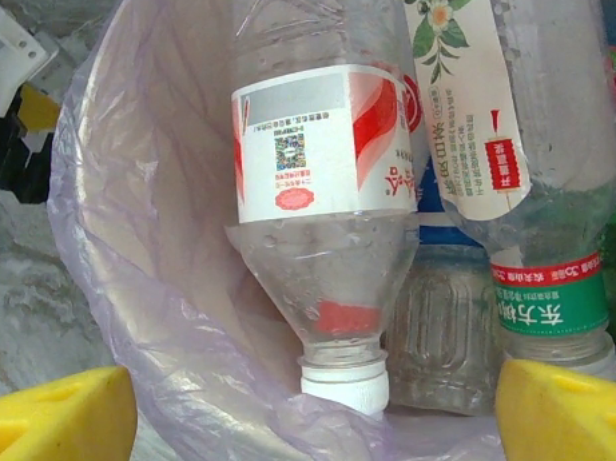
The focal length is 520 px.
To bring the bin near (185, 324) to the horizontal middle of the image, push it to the right.
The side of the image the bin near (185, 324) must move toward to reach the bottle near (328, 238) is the right.
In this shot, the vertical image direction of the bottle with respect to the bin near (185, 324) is up.
